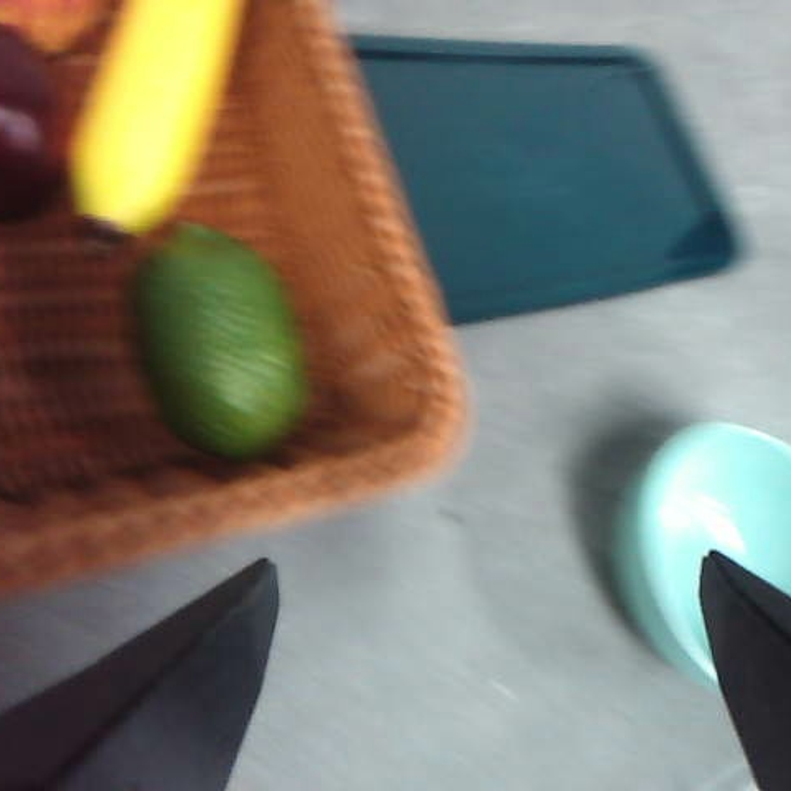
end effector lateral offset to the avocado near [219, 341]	9.2 cm to the left
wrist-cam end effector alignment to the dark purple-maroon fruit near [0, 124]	16.0 cm to the left / 6.9 cm up
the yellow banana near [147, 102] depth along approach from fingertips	19.6 cm
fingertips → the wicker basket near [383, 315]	18.7 cm
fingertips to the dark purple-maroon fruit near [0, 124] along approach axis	15.3 cm
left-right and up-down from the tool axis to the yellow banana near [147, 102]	12.9 cm to the left / 7.5 cm up
